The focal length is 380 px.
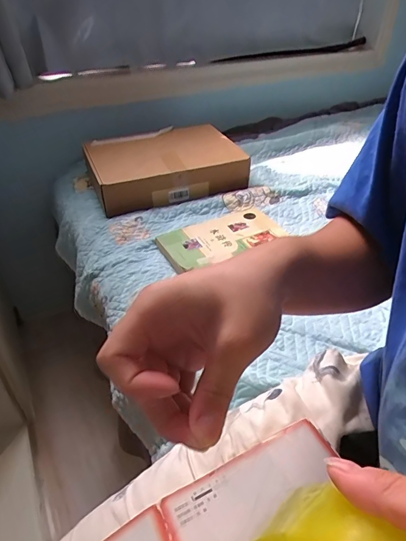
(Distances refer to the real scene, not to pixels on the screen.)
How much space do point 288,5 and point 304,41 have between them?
0.125 m

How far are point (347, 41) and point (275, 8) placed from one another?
29.2 centimetres

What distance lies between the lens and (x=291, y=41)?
133.5cm

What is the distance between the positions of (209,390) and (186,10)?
1253 mm

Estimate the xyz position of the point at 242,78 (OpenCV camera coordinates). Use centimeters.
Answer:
(13.2, -63.8, 127.3)

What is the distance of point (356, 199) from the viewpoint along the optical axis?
13.31 inches

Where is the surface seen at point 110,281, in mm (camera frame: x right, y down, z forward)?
(-166, 20, 691)

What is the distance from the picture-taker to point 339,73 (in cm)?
138.8

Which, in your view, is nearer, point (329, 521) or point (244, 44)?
point (329, 521)

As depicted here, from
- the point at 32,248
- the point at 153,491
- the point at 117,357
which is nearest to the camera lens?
the point at 117,357

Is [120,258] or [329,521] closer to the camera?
[329,521]

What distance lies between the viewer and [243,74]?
126.5 centimetres

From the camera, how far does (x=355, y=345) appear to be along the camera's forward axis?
578 millimetres

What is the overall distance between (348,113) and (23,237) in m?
1.316

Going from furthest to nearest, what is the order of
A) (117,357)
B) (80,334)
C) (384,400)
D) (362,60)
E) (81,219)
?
(362,60) → (80,334) → (81,219) → (384,400) → (117,357)

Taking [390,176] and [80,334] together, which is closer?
[390,176]

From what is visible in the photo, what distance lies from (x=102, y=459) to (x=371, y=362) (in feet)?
2.679

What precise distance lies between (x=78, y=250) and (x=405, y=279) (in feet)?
2.168

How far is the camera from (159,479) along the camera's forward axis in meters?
0.350

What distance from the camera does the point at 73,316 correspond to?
1.259 meters

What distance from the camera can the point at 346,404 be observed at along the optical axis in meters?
0.360

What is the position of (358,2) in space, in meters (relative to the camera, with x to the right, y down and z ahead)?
(0.537, -0.923, 1.323)

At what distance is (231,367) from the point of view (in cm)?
21.1
